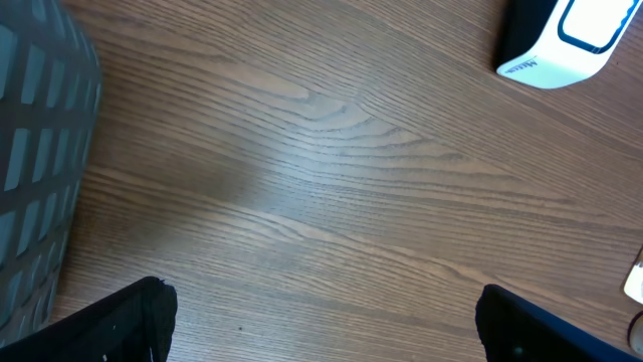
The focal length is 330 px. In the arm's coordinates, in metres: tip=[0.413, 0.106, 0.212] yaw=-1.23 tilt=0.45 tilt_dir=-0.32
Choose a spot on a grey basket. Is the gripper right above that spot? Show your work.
Grey basket: at (50, 68)
Spot straight below the gripper: (254, 193)
Offset right in the image ~ -0.103 m
Offset up in the image ~ 0.078 m
Image right, in the arm's axes = (cos(yaw), sin(yaw)) = (cos(-1.23), sin(-1.23)) = (0.334, -0.942)
Image up, in the arm's axes = (-sin(yaw), cos(yaw)) = (0.942, 0.334)
Move = offset right * image right + offset up * image up = -0.103 * (0.334, -0.942) + 0.078 * (0.942, 0.334) = (0.039, 0.123) m
New position = tip + move = (0.413, 0.106) + (0.039, 0.123) = (0.452, 0.229) m
Length of the move = sqrt(0.039**2 + 0.123**2) = 0.129 m
Lined up (within 0.02 m)? 0.129 >= 0.02, so no
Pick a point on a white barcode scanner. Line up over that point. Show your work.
White barcode scanner: at (561, 33)
Spot straight below the gripper: (254, 193)
Offset right in the image ~ 0.272 m
Offset up in the image ~ 0.152 m
Image right, in the arm's axes = (cos(yaw), sin(yaw)) = (cos(-1.23), sin(-1.23)) = (0.334, -0.942)
Image up, in the arm's axes = (-sin(yaw), cos(yaw)) = (0.942, 0.334)
Move = offset right * image right + offset up * image up = 0.272 * (0.334, -0.942) + 0.152 * (0.942, 0.334) = (0.234, -0.205) m
New position = tip + move = (0.413, 0.106) + (0.234, -0.205) = (0.647, -0.099) m
Length of the move = sqrt(0.234**2 + (-0.205)**2) = 0.311 m
Lined up before the move (within 0.02 m)? 0.311 >= 0.02, so no
